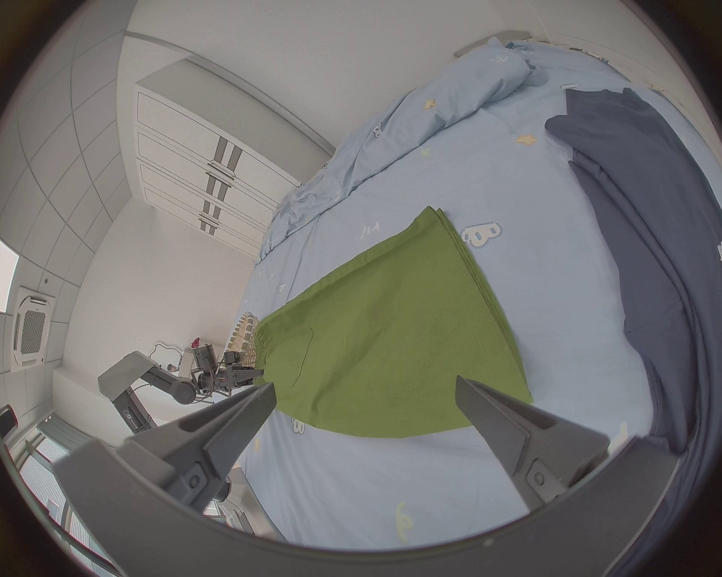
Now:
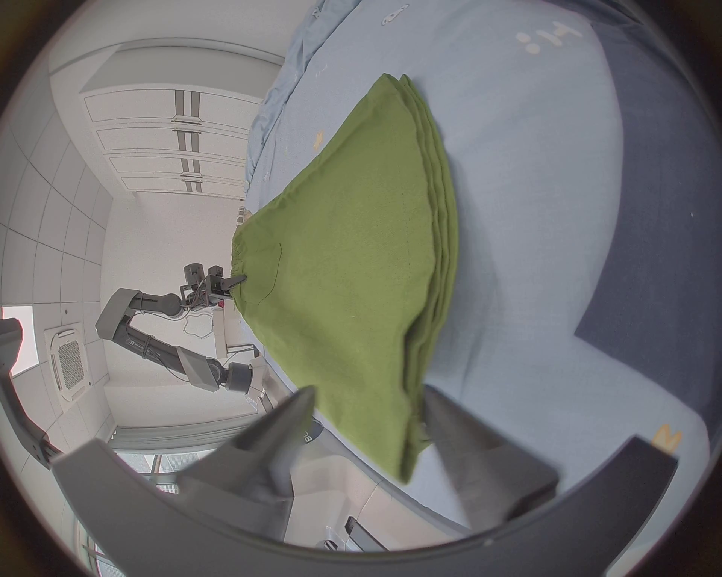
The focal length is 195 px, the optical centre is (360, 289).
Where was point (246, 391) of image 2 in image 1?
[220, 500]
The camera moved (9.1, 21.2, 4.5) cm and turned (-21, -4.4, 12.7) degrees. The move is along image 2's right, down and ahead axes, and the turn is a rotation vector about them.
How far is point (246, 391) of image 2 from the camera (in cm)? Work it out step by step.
In image 1: (220, 500)
Lens distortion: too large to triangulate
Depth ≈ 45.5 cm
